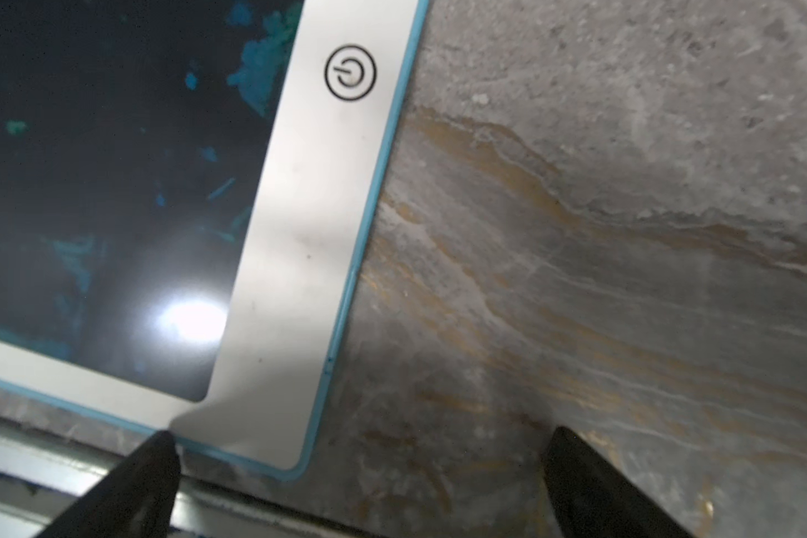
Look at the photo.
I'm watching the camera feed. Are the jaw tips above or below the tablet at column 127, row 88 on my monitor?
below
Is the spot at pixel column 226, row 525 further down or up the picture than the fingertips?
down
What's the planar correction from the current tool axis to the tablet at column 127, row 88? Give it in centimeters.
6 cm to the left and 8 cm up
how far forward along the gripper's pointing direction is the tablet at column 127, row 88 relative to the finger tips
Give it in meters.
0.04 m
